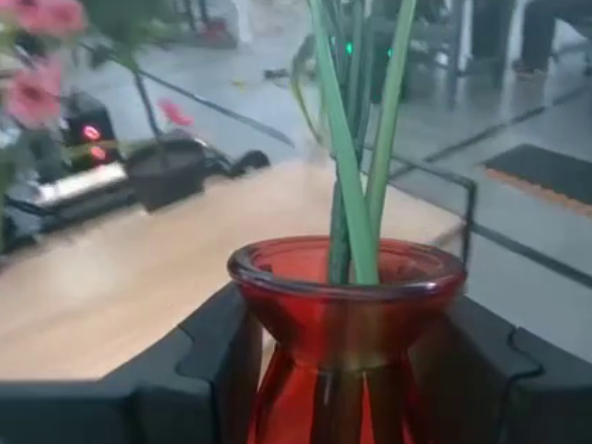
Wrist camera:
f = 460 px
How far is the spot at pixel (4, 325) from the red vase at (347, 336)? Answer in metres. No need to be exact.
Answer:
roughly 0.3 metres
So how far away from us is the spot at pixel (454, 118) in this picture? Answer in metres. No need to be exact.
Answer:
roughly 3.2 metres
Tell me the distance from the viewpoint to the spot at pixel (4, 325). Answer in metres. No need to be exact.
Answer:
roughly 0.3 metres
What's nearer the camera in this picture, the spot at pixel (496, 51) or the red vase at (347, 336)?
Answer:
the red vase at (347, 336)
